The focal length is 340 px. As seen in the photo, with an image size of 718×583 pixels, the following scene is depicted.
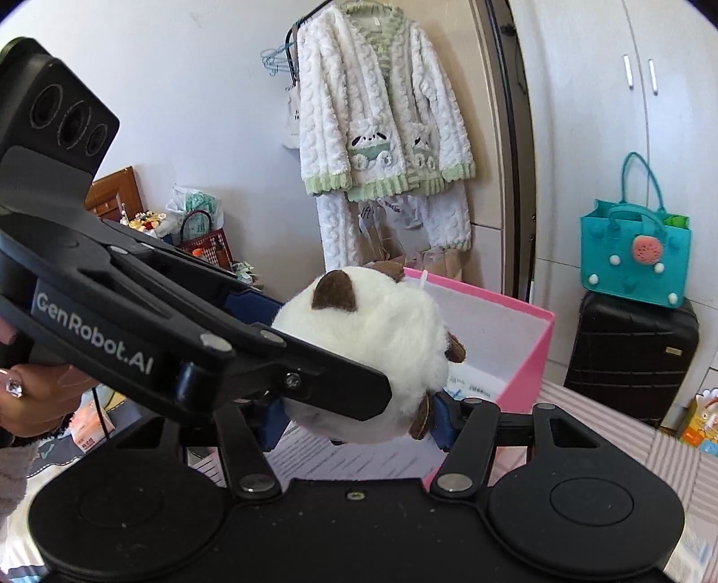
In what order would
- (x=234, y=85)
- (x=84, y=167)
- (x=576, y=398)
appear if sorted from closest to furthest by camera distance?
(x=84, y=167), (x=576, y=398), (x=234, y=85)

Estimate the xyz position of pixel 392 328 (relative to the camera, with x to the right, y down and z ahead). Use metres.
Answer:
(0.014, 0.006, 0.125)

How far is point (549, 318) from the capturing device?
0.259 m

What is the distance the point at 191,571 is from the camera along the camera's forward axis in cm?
3.7

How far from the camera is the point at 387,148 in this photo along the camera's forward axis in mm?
844

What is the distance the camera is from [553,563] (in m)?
0.035

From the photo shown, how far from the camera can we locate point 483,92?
853 mm

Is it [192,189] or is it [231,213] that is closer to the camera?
[192,189]

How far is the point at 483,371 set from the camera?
349mm

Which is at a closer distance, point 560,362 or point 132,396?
point 132,396

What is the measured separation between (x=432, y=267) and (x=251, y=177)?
0.823m

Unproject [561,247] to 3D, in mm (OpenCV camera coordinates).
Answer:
(601, -191, 837)

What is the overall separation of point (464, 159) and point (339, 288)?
980 millimetres

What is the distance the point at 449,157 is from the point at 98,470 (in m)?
1.073

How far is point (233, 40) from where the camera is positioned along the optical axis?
955mm

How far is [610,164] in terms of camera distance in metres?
0.612

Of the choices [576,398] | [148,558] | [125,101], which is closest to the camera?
[148,558]

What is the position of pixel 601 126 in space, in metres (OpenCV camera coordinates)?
(0.622, -0.472, 0.580)

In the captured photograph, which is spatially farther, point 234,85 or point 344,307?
point 234,85

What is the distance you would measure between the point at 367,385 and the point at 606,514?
8.3 centimetres

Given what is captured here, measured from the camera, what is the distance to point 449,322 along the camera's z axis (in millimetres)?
360

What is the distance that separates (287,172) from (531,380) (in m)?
1.351

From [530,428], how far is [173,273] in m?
0.166
